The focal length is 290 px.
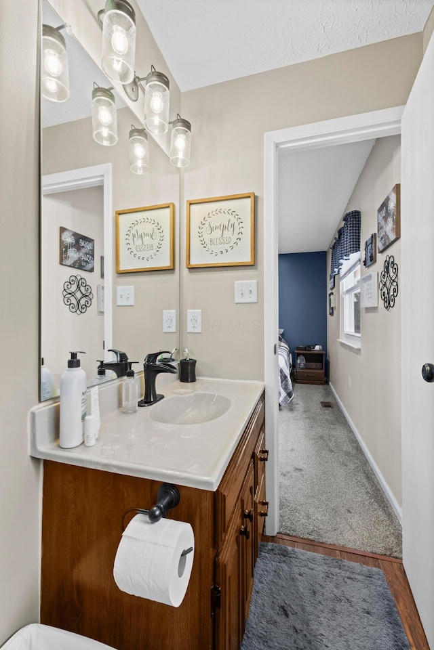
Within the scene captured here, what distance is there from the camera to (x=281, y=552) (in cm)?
148

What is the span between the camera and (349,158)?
2.65 m

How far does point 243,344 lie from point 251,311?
186 millimetres

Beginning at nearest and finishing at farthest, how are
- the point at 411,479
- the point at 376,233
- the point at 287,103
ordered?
the point at 411,479 < the point at 287,103 < the point at 376,233

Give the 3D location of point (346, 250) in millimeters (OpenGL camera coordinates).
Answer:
(1387, 797, -3150)

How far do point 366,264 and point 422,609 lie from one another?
7.38 ft

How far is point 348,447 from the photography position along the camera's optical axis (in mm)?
2705

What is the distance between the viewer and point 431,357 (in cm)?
106

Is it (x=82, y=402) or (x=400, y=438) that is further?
(x=400, y=438)

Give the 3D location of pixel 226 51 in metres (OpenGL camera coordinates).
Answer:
(0.05, 1.38, -1.48)

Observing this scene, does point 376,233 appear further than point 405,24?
Yes

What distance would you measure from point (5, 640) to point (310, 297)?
5.94 m

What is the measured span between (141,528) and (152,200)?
1.40m

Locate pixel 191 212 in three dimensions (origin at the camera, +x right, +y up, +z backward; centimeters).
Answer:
(-15, 65, -169)

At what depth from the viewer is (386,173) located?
2.05 metres

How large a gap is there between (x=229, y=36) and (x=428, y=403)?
6.08 feet

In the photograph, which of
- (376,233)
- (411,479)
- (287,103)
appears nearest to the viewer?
(411,479)

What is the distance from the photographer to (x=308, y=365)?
17.8 ft

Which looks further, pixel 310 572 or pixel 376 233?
pixel 376 233

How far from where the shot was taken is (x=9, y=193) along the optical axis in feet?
2.34

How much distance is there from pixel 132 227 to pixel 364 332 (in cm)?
226

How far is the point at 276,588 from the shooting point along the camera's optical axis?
128cm

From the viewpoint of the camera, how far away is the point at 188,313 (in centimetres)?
171
